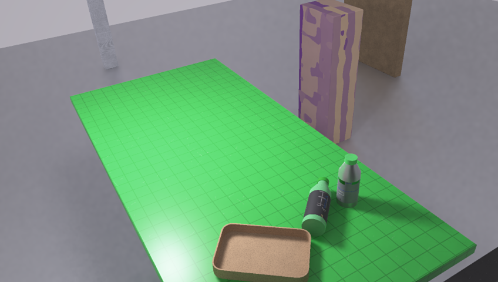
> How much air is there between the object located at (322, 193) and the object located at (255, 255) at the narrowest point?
9 mm
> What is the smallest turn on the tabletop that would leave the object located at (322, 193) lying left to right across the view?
74°
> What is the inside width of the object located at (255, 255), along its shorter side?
133 mm
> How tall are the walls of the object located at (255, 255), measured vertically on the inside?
24 mm
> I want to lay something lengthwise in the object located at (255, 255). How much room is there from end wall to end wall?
201 mm
